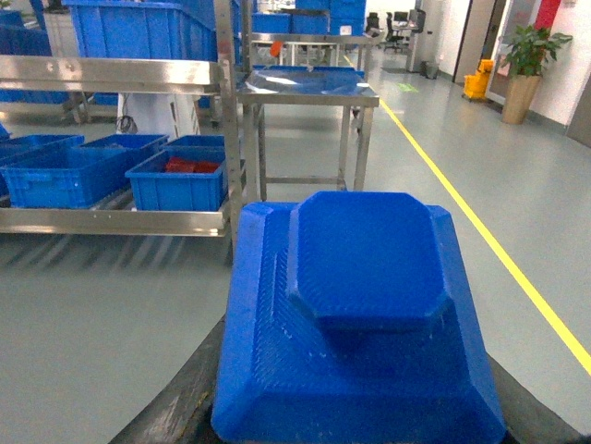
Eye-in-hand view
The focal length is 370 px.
the point at (64,78) depth (from camera) = 1.181 metres
the point at (389,424) depth (from camera) = 0.063 metres
the point at (418,262) depth (from camera) = 0.061 metres
the point at (16,203) depth (from camera) = 1.481 metres
the point at (24,218) depth (from camera) = 1.444 metres
the point at (100,33) depth (from camera) = 1.143 metres
the point at (363,121) camera range = 1.475 metres
